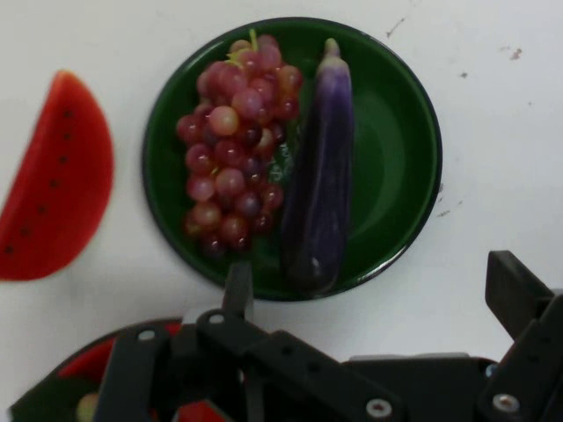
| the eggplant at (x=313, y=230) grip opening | 42 millimetres. |
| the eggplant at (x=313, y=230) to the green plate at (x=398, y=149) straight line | 113 millimetres. |
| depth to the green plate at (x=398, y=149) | 416 millimetres. |
